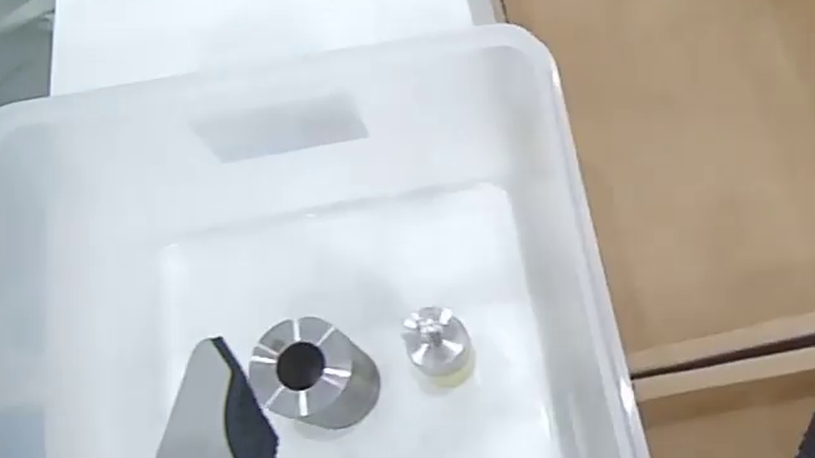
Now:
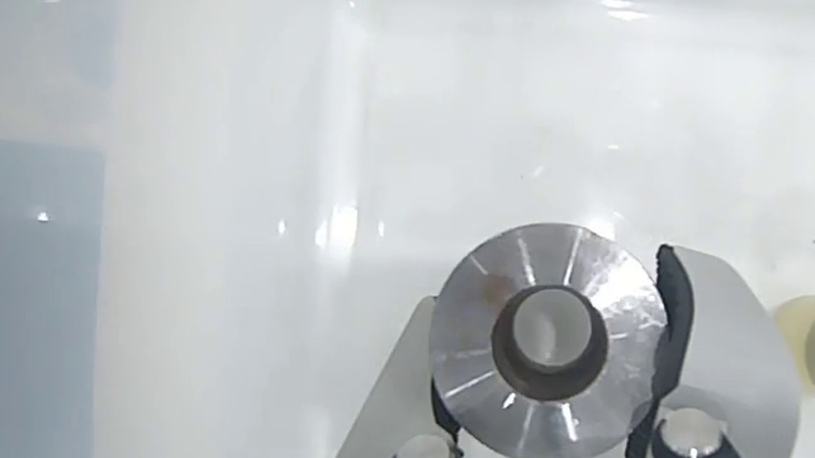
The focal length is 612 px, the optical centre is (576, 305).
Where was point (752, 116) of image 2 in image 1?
[387, 252]
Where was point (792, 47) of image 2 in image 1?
[401, 214]
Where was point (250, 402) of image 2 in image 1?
out of view
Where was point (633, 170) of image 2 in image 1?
[329, 295]
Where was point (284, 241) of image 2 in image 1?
[142, 379]
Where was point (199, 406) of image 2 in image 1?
out of view
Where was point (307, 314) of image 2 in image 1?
[159, 415]
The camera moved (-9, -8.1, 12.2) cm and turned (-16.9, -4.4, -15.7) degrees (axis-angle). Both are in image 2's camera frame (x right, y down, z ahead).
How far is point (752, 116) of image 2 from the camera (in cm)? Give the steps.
Match in image 1: (387, 252)
Lens distortion: small
With the camera's turn undone = (387, 252) rotated by (16.9, 4.4, 15.7) degrees = (472, 17)
Parallax in x = 472 - 752 = -280 px
Pixels from centre = 472 - 576 = -104 px
Depth = (focal length * move right - pixels from centre * move ahead) / parallax = (612 * (-9) - (-104) * 12.2) / (-280) = (-5508 - (-1268.8)) / (-280) = -4239.2 / (-280) = 15.1 cm
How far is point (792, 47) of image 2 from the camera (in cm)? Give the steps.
Match in image 1: (401, 214)
Lens distortion: small
With the camera's turn undone = (401, 214) rotated by (16.9, 4.4, 15.7) degrees = (495, -23)
Parallax in x = 495 - 792 = -297 px
Pixels from centre = 495 - 576 = -81 px
Depth = (focal length * move right - pixels from centre * move ahead) / parallax = (612 * (-9) - (-81) * 12.2) / (-297) = (-5508 - (-988.2)) / (-297) = -4519.8 / (-297) = 15.2 cm
